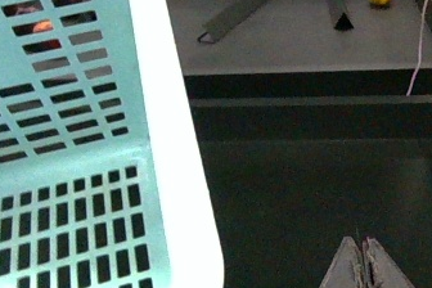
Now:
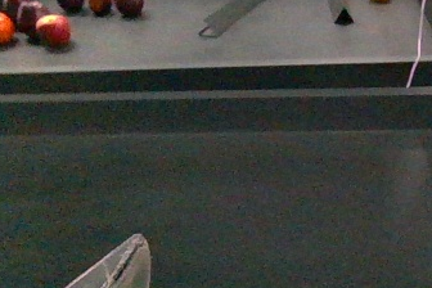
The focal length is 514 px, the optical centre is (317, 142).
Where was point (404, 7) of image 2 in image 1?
[404, 12]
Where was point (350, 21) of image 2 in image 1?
[349, 26]
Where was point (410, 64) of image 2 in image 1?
[411, 72]
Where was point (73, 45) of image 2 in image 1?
hidden
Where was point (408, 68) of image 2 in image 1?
[408, 75]
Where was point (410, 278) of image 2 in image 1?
out of view
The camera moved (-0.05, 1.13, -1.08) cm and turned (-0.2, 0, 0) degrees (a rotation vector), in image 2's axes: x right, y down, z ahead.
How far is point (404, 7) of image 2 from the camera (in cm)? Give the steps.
In image 1: (404, 12)
Lens distortion: small
Corrected for the turn = (404, 12) rotated by (0.2, 0, 0) degrees = (404, 10)
Disparity in y = 10 - 7 = 3 px, too small to triangulate
Estimated depth ≈ 138.9 cm
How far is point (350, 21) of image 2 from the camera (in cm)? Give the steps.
In image 1: (349, 26)
Lens distortion: small
Corrected for the turn = (349, 26) rotated by (0.2, 0, 0) degrees = (349, 24)
Disparity in y = 24 - 21 = 3 px, too small to triangulate
Estimated depth ≈ 129.9 cm
